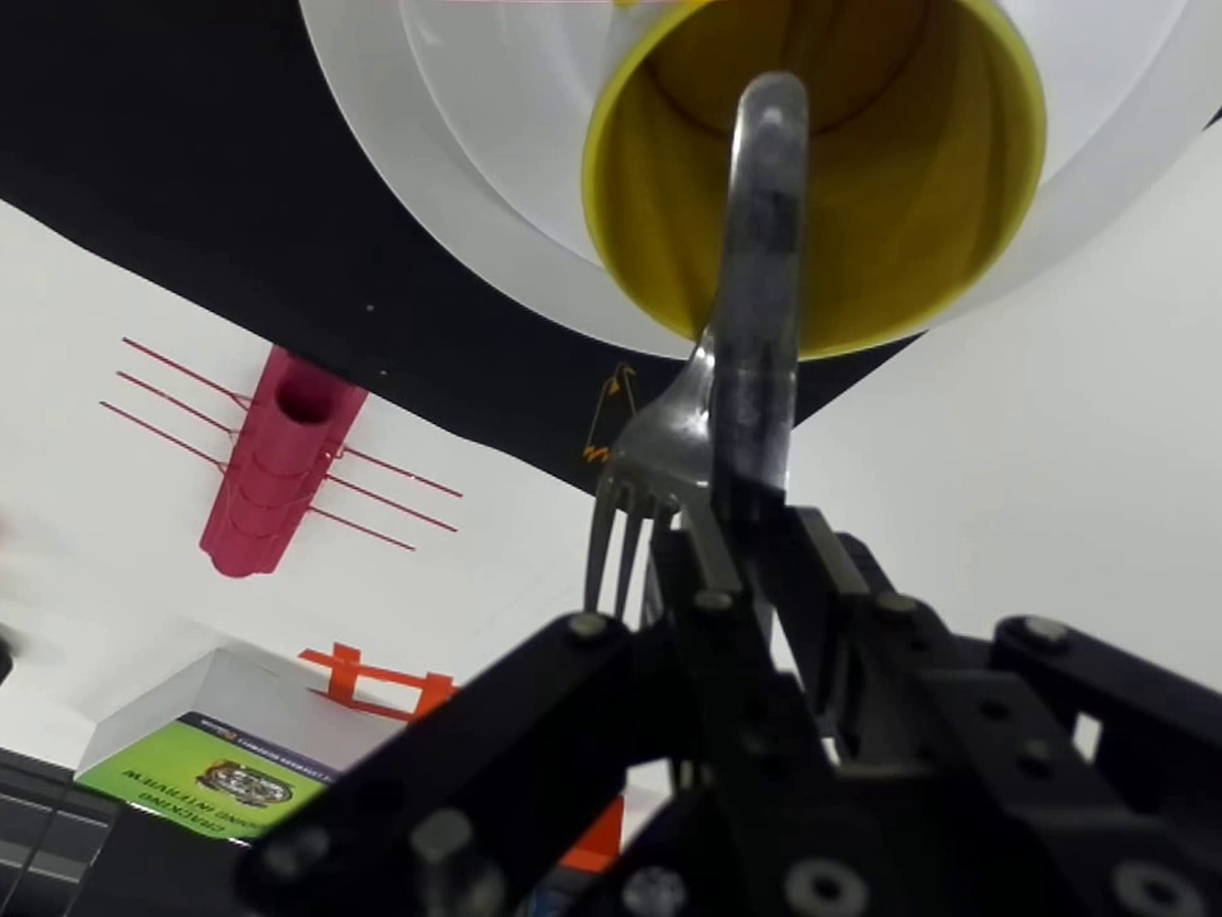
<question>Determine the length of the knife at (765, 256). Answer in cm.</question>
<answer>Roughly 8.0 cm</answer>
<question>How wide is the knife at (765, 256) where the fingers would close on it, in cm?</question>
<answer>Roughly 1.5 cm</answer>
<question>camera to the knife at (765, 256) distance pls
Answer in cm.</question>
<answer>Roughly 15.6 cm</answer>
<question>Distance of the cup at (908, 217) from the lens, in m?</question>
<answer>Roughly 0.197 m</answer>
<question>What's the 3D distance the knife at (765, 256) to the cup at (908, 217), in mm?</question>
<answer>Roughly 61 mm</answer>
